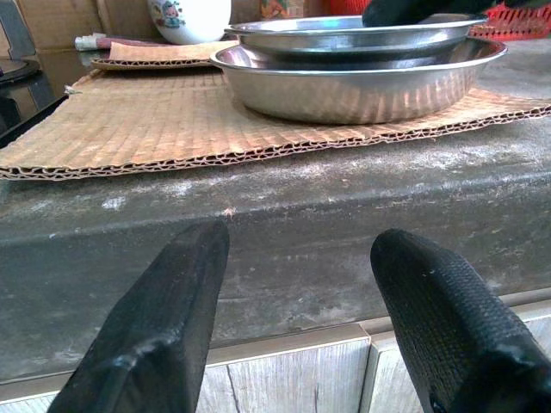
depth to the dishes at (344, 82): 15.6 cm
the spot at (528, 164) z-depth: 14.9 cm
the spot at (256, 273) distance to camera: 14.4 cm
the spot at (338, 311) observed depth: 16.6 cm
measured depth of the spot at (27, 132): 18.3 cm
